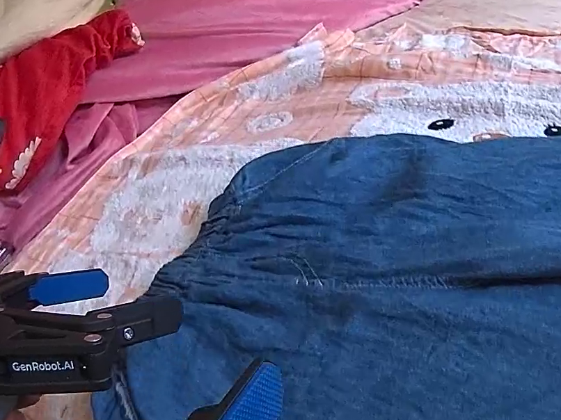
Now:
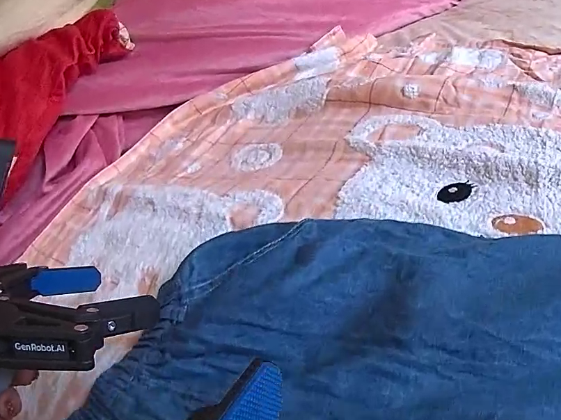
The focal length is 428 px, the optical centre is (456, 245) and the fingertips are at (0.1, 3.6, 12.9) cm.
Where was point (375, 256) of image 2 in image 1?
[393, 152]
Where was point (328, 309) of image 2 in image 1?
[362, 185]
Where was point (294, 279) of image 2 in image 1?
[334, 169]
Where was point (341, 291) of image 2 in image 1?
[371, 172]
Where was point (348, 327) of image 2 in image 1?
[377, 196]
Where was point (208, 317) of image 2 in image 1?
[259, 214]
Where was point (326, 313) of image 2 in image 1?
[361, 188]
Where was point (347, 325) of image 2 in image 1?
[377, 194]
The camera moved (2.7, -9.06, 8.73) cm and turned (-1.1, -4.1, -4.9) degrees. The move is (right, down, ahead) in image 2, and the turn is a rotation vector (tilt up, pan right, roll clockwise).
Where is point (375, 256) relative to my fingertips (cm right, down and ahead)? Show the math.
Same point in image 1: (393, 152)
Lens distortion: small
Without the rotation = (393, 152) rotated by (1.1, 4.1, 4.9) degrees = (432, 140)
Disparity in y = 140 − 256 = -116 px
Pixels from centre = 140 − 245 = -105 px
Depth = (focal length × move down − pixels from centre × move ahead) / disparity = (428 × (-9.06) − (-105) × 8.73) / (-116) = (-3877.68 − (-916.65)) / (-116) = -2961.03 / (-116) = 25.5 cm
Right of the camera = (x − centre x) × depth / focal length = (375 − 456) × 25.5 / 428 = -4.8 cm
Down from the camera = (y − centre y) × depth / focal length = (256 − 245) × 25.5 / 428 = 0.7 cm
Offset = (right, down, depth) − fingertips = (-4.8, 0.7, 25.5) − (0.1, 3.6, 12.9) = (-4.9, -2.9, 12.6) cm
Would closing now pinch that exact spot? no
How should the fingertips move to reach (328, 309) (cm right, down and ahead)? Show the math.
Same point in image 1: (362, 185)
Lens distortion: small
Without the rotation = (362, 185) rotated by (1.1, 4.1, 4.9) degrees = (399, 171)
Disparity in y = 171 − 309 = -138 px
Pixels from centre = 171 − 245 = -74 px
Depth = (focal length × move down − pixels from centre × move ahead) / disparity = (428 × (-9.06) − (-74) × 8.73) / (-138) = (-3877.68 − (-646.02)) / (-138) = -3231.66 / (-138) = 23.4 cm
Right of the camera ≈ -7.3 cm
Down from the camera ≈ 3.6 cm
Offset = (right, down, depth) − fingertips = (-7.3, 3.6, 23.4) − (0.1, 3.6, 12.9) = (-7.4, 0.0, 10.5) cm
Would closing now pinch that exact spot? no
